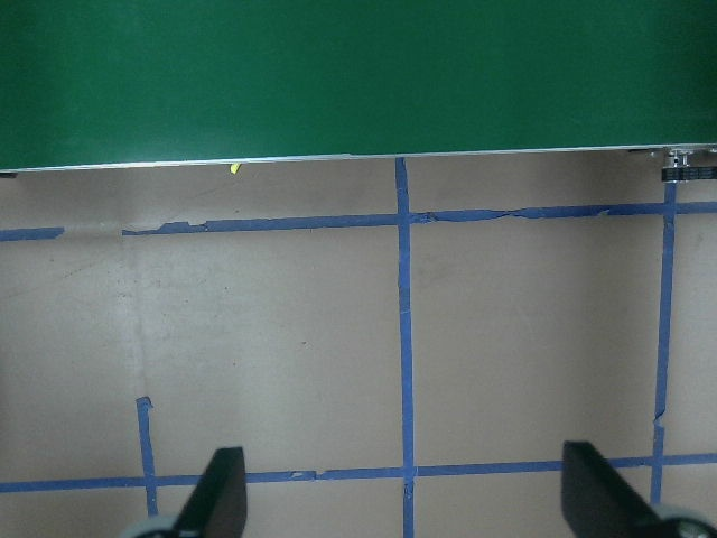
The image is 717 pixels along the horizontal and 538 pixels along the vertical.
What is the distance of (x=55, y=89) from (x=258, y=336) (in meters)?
0.253

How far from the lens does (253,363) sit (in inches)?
18.94

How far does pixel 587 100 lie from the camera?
0.381 m

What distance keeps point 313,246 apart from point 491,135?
7.10 inches

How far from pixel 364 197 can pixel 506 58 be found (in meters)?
0.160

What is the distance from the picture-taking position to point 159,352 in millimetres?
479

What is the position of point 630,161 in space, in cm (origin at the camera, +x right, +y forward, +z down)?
(23.7, 45.8, -9.4)

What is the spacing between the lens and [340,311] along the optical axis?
0.475 metres

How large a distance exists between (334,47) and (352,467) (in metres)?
0.371

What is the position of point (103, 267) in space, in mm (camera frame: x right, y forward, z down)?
(-234, 467, -1)

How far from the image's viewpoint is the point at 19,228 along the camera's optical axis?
1.514ft

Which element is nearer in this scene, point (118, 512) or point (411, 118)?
point (411, 118)

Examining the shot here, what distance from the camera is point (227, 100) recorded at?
1.240ft

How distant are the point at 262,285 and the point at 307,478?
7.54 inches

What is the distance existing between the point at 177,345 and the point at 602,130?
40.0 cm

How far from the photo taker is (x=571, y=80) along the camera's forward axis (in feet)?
1.245

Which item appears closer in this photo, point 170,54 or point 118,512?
point 170,54

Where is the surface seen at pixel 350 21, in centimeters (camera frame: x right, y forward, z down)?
(-0.9, 37.3, -17.7)

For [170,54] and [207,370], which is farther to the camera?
[207,370]

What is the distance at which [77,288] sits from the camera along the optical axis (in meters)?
0.469

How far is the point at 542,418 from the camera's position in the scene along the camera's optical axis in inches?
19.32
